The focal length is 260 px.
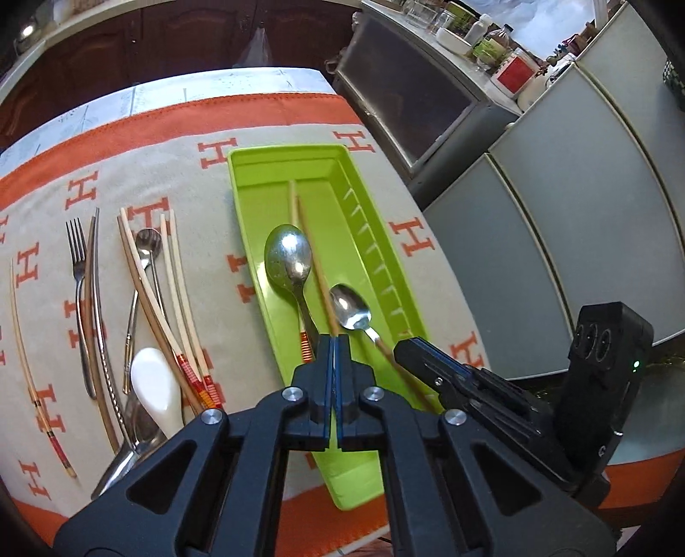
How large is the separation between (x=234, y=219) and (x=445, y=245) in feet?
1.959

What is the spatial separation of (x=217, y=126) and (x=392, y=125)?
23.25 inches

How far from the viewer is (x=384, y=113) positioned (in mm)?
700

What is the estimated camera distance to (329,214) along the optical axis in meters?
0.259

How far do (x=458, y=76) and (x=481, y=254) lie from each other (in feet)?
1.454

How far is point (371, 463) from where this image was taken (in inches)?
7.01

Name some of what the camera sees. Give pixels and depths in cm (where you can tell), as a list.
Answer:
- white ceramic spoon [154, 385]: 14.1 cm
- fork [77, 257]
- lime-green tray [239, 206]

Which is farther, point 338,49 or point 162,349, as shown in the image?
point 338,49

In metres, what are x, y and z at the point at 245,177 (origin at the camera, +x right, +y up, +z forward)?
(-0.085, 0.086, 0.228)

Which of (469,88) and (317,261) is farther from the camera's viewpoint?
(469,88)

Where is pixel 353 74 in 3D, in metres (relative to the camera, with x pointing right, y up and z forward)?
(0.064, 0.687, 0.746)

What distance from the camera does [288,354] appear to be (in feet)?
0.645

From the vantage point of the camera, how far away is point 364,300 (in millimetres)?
236

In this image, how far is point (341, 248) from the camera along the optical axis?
0.249 metres

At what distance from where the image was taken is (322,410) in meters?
0.072

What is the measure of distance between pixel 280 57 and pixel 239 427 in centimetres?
102.2

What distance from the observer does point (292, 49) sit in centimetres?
68.1
